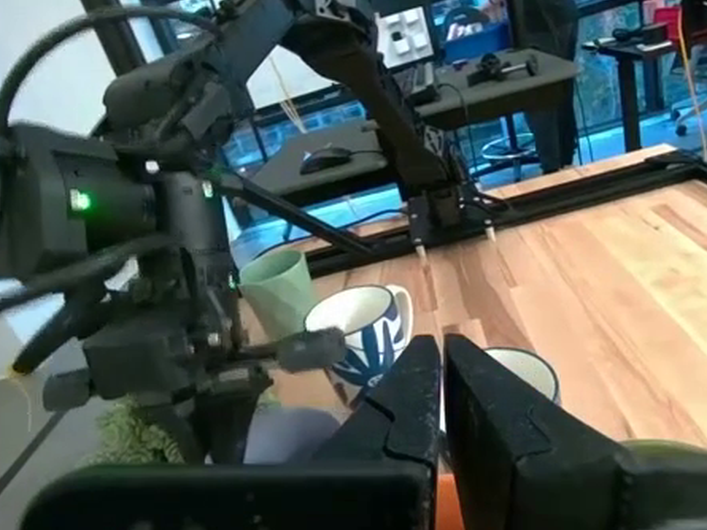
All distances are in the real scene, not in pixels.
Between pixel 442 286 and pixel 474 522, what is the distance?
0.602 meters

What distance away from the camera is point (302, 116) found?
11.151 feet

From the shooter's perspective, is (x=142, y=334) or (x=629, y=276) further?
(x=629, y=276)

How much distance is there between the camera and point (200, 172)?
1.105 feet

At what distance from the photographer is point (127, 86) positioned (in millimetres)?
335

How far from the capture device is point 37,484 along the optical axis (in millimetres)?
2026

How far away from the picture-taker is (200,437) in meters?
0.328

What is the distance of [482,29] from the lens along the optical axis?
2637mm

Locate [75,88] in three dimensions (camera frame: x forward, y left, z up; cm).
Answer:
(300.9, 155.3, 99.5)

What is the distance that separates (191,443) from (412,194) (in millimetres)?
527

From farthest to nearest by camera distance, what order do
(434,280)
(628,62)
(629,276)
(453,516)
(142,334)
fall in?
(628,62), (434,280), (629,276), (142,334), (453,516)

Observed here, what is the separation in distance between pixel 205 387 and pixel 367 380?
0.166 m

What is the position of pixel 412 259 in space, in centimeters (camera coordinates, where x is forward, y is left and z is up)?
(77.2, -9.0, 0.8)

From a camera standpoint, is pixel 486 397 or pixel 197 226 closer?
pixel 486 397

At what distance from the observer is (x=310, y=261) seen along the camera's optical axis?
0.856 meters

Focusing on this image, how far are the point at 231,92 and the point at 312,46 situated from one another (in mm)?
193

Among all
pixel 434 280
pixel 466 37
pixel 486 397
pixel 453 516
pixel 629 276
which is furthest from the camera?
pixel 466 37

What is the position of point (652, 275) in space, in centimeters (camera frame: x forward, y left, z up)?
(54.5, -33.0, -1.1)

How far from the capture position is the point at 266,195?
781mm

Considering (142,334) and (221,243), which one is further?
(221,243)

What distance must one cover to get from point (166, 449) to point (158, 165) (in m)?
0.192

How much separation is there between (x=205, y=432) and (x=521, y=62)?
3.530ft

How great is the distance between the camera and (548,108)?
1020mm
